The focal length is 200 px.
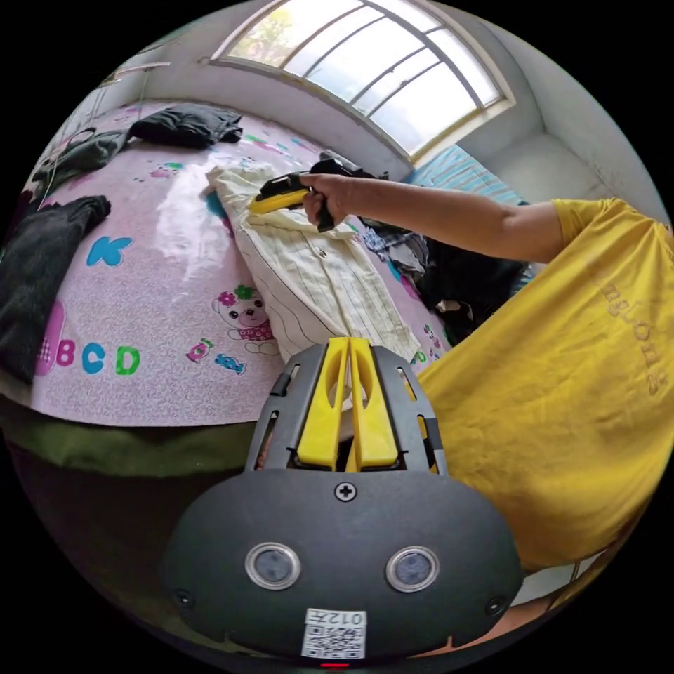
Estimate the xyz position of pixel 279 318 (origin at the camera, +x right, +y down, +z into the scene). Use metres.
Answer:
(-0.093, -0.038, 0.294)

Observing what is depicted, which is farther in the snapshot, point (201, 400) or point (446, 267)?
point (446, 267)

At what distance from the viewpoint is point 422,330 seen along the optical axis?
2.274 feet

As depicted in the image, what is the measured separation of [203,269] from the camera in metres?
0.274

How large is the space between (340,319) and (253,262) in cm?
20.2

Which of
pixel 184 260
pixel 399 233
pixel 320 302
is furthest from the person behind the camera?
pixel 399 233

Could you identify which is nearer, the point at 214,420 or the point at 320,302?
the point at 214,420

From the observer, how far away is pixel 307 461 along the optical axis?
61 mm

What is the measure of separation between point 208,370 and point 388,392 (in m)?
0.244

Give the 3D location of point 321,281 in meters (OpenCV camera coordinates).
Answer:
(-0.039, -0.132, 0.409)

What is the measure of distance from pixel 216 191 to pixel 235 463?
0.574 meters

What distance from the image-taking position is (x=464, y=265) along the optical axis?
802 millimetres

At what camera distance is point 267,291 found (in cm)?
30.4

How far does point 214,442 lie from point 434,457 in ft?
0.812

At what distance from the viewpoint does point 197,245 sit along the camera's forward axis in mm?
278

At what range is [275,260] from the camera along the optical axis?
371 millimetres

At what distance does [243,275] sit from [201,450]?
0.288 meters

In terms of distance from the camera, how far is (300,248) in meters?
0.432

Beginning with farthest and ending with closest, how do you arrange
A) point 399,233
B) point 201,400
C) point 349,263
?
1. point 399,233
2. point 349,263
3. point 201,400

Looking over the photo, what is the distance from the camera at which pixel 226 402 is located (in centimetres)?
22.8

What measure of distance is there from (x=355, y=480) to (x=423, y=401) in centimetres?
4.7

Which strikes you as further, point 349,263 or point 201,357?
point 349,263

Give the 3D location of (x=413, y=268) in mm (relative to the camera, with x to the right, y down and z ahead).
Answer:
(321, -325, 791)
